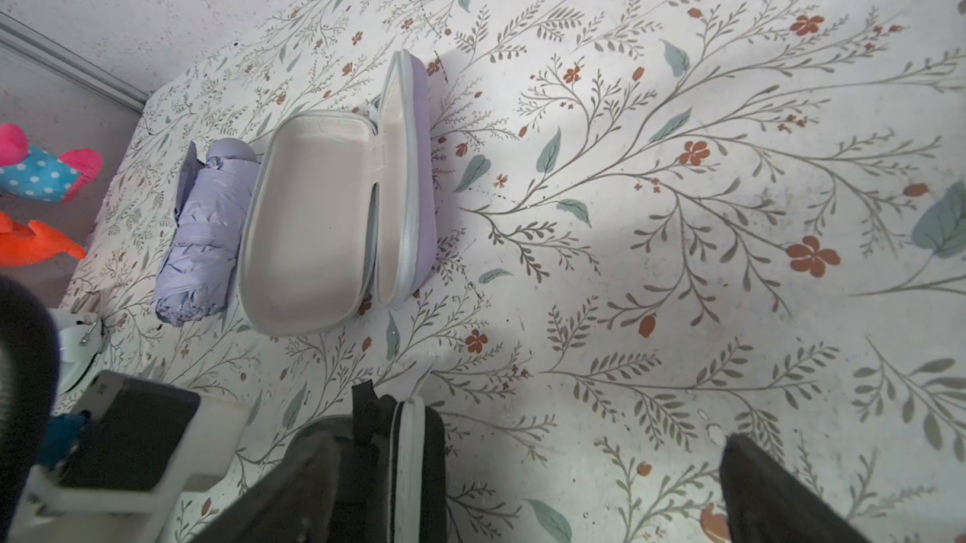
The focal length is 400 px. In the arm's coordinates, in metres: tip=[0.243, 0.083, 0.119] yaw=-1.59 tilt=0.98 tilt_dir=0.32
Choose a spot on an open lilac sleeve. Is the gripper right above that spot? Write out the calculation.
Open lilac sleeve: pixel (309, 217)
Going straight down, the gripper lands at: (639, 446)
Offset right in the picture: about -0.237 m
Offset up in the picture: about 0.148 m
Picture right, in the arm's axes = (cos(yaw), sin(yaw)) = (cos(-1.59), sin(-1.59)) = (-0.019, -1.000)
Picture up, in the arm's axes = (-sin(yaw), cos(yaw)) = (1.000, -0.019)
Move = offset right * picture right + offset up * picture up = -0.237 * (-0.019, -1.000) + 0.148 * (1.000, -0.019) = (0.153, 0.234) m
Target = tip + move = (0.243, 0.083) + (0.153, 0.234) = (0.396, 0.317) m
Length of the move = sqrt(0.153^2 + 0.234^2) = 0.280 m
Lined up (within 0.02 m)? 0.280 >= 0.02, so no
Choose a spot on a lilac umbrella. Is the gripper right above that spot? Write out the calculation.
Lilac umbrella: pixel (206, 229)
Going straight down, the gripper lands at: (639, 446)
Offset right in the picture: about -0.362 m
Offset up in the picture: about 0.157 m
Picture right, in the arm's axes = (cos(yaw), sin(yaw)) = (cos(-1.59), sin(-1.59)) = (-0.019, -1.000)
Picture up, in the arm's axes = (-sin(yaw), cos(yaw)) = (1.000, -0.019)
Move = offset right * picture right + offset up * picture up = -0.362 * (-0.019, -1.000) + 0.157 * (1.000, -0.019) = (0.164, 0.359) m
Target = tip + move = (0.243, 0.083) + (0.164, 0.359) = (0.407, 0.442) m
Length of the move = sqrt(0.164^2 + 0.359^2) = 0.395 m
Lined up (within 0.02 m)? 0.395 >= 0.02, so no
